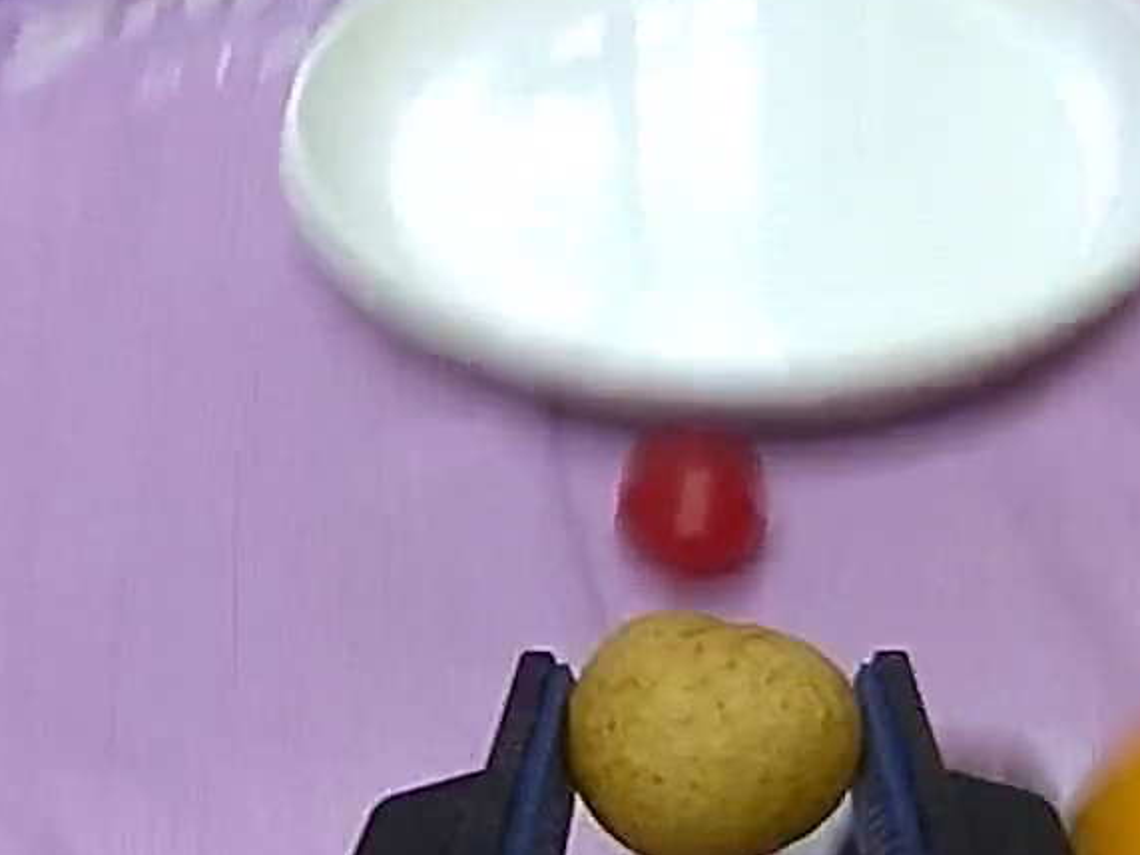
Of the pair the white plate located at x=664, y=136 and the yellow-green fruit located at x=708, y=730, the one farther out is the white plate.
A grasp on the red cherry tomato located at x=686, y=505 requires a jaw opening of about 0.029 m.
The vector from the white plate located at x=664, y=136 to the red cherry tomato located at x=686, y=505 has a length of 0.150 m.
